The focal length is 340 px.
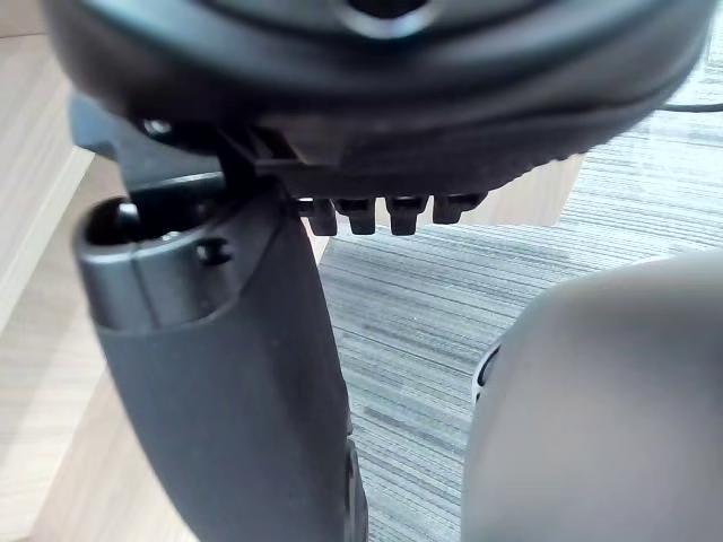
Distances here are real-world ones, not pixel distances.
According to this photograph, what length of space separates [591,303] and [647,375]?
2.8 cm

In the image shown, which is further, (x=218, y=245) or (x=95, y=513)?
(x=95, y=513)

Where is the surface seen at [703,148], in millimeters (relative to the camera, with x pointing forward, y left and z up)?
(571, -572, 214)

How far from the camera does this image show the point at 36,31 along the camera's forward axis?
14.82 inches

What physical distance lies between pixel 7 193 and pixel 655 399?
496 mm

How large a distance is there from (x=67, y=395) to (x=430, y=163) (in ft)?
2.92

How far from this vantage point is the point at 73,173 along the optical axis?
310mm

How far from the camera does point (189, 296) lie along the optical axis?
0.152 ft

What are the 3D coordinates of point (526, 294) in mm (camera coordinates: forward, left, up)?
(586, -273, -35)

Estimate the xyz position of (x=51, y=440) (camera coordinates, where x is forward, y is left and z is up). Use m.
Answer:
(0.657, 0.625, -0.330)

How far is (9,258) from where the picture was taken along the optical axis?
294mm

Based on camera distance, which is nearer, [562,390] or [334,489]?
[334,489]

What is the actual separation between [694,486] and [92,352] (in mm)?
881

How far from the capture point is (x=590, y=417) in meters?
0.08

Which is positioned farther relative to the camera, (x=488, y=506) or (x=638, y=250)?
(x=638, y=250)

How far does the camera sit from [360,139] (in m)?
0.05

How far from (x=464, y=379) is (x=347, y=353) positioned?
219 millimetres

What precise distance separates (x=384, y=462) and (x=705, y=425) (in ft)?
1.91

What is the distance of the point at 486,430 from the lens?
0.322 ft

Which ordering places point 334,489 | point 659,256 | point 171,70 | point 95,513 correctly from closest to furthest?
1. point 171,70
2. point 334,489
3. point 659,256
4. point 95,513

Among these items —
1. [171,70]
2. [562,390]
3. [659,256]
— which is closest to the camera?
[171,70]

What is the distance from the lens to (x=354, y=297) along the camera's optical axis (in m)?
0.68

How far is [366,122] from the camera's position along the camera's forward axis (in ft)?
0.15
